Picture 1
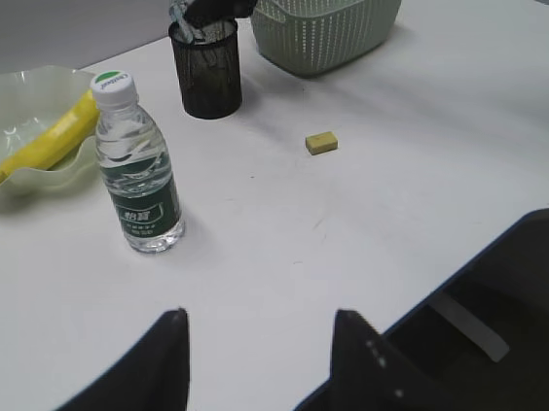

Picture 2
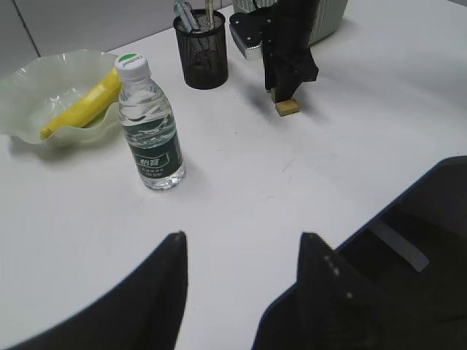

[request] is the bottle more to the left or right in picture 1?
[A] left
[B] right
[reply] A
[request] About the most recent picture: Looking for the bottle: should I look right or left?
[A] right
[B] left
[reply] B
